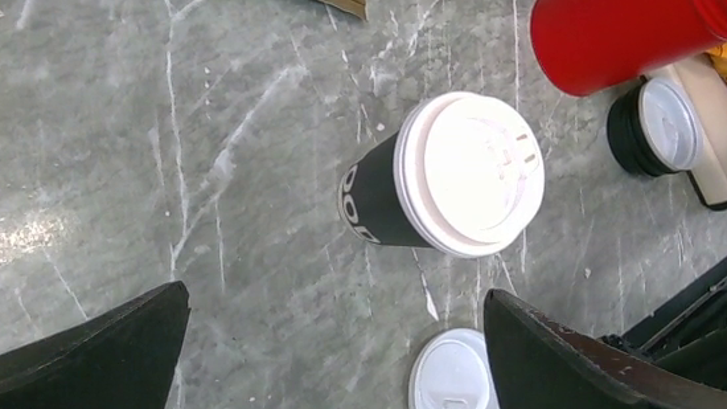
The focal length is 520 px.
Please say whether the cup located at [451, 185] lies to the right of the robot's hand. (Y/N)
Y

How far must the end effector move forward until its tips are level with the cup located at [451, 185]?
10.6 cm from the fingertips.

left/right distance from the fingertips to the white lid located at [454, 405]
Around 8.0 cm right.

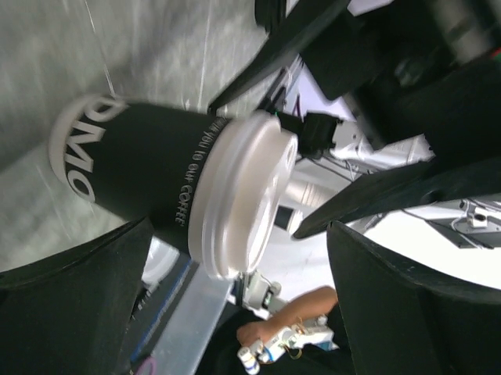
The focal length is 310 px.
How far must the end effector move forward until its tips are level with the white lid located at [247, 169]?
0.6 cm from the fingertips.

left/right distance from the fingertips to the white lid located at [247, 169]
Around 0.5 cm right.

